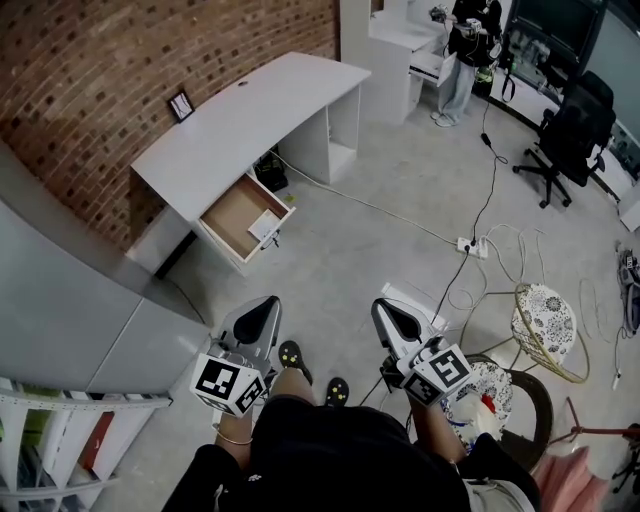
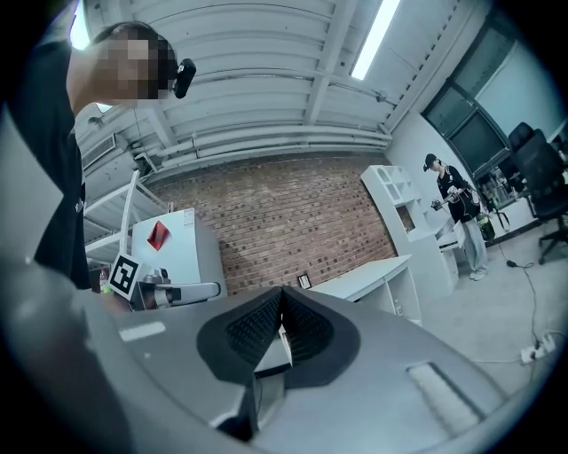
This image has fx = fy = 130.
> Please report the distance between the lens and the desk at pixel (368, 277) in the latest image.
0.9 metres
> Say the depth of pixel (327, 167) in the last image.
1.9 metres
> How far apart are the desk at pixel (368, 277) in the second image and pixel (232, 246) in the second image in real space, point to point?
1.3 metres
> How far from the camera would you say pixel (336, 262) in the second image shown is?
1.4 metres
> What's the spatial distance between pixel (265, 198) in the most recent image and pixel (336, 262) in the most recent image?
1.1 metres
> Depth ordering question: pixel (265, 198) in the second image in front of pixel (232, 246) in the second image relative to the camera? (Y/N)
N
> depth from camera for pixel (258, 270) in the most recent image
1.3 metres
